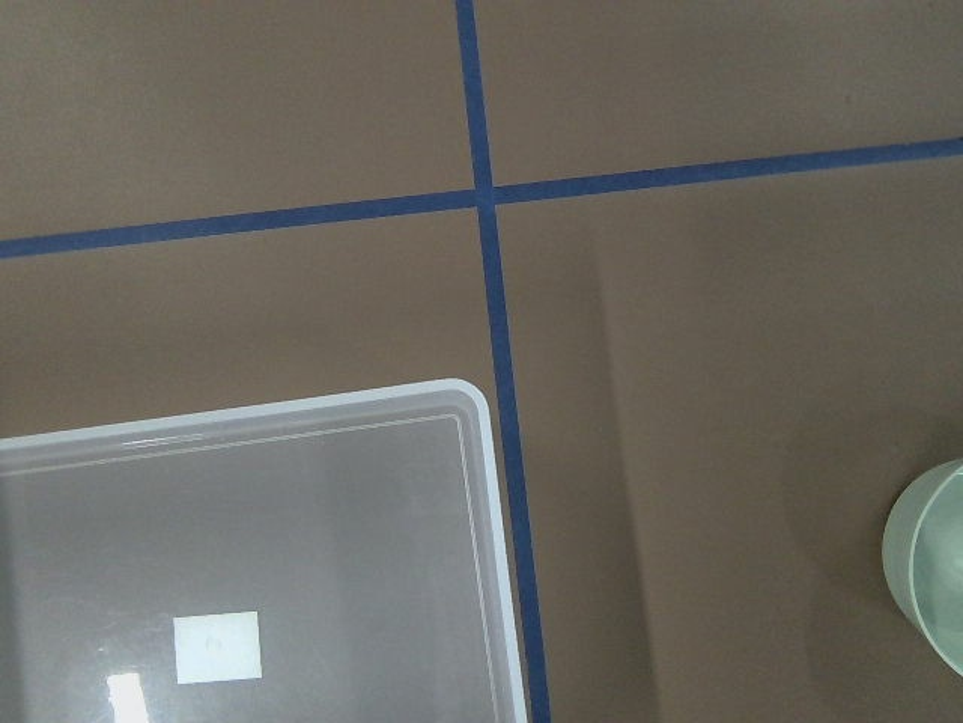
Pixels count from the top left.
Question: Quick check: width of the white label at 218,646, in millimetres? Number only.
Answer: 46

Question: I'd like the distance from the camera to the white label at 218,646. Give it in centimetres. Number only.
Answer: 37.1

